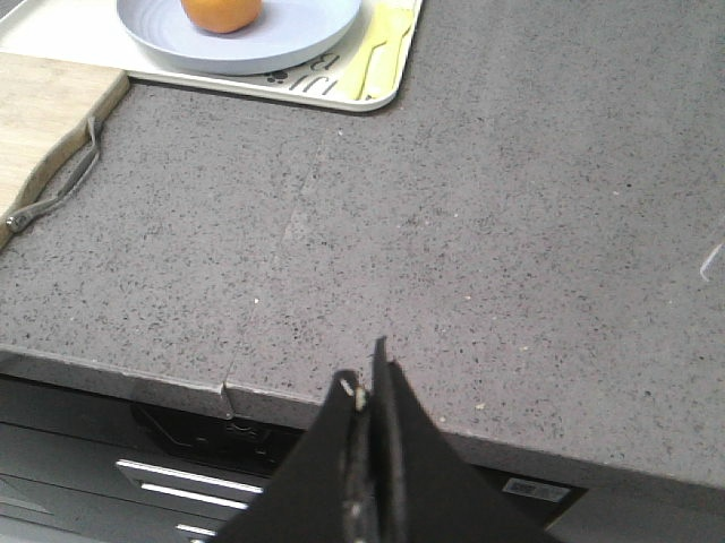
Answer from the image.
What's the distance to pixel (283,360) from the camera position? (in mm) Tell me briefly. About 319 mm from the camera.
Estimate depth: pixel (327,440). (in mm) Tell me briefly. 84 mm or so.
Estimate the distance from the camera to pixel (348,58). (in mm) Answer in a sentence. The depth is 510 mm.
